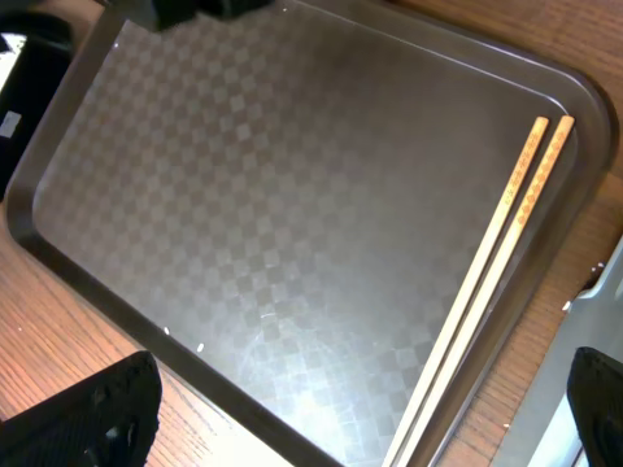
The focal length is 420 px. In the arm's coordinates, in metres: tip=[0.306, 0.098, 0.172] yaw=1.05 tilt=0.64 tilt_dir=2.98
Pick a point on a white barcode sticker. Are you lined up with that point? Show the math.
White barcode sticker: pixel (13, 117)
Spot straight below the gripper: (428, 331)
Offset right in the picture ≈ -0.346 m
Offset up in the picture ≈ 0.173 m
Picture right, in the arm's axes = (cos(yaw), sin(yaw)) = (cos(1.05), sin(1.05)) = (0.498, 0.867)
Picture up, in the arm's axes = (-sin(yaw), cos(yaw)) = (-0.867, 0.498)
Move = offset right × picture right + offset up × picture up = -0.346 × (0.498, 0.867) + 0.173 × (-0.867, 0.498) = (-0.322, -0.214) m
Target = tip + move = (0.306, 0.098) + (-0.322, -0.214) = (-0.016, -0.116) m
Distance to move = √((-0.322)² + (-0.214)²) = 0.387 m
Lined up (within 0.02 m)? 0.387 ≥ 0.02, so no
